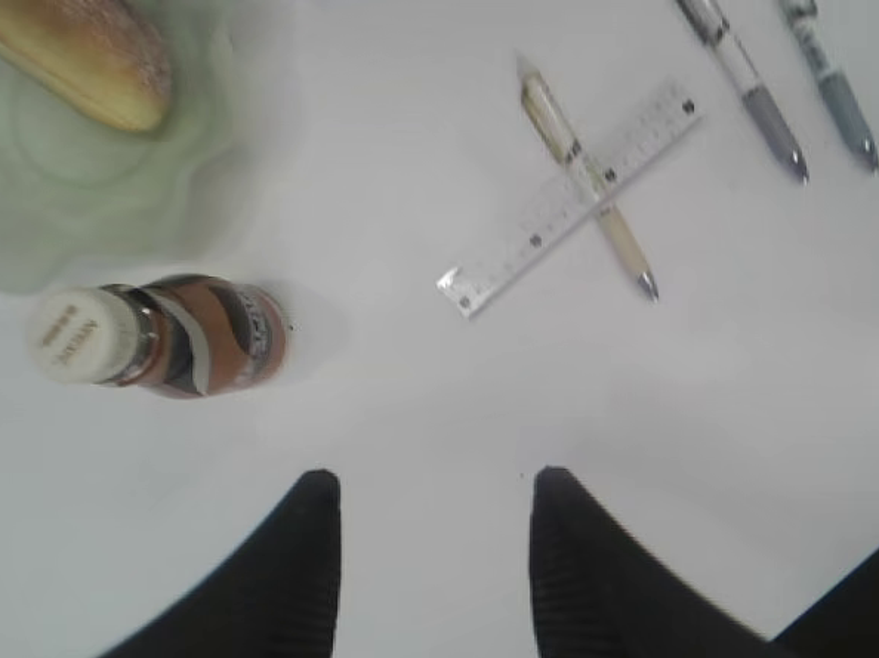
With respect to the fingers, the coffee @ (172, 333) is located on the left.
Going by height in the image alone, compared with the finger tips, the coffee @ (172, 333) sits higher.
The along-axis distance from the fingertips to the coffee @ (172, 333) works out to 6.1 in.
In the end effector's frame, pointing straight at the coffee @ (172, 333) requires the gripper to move down.
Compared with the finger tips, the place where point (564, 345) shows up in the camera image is higher.
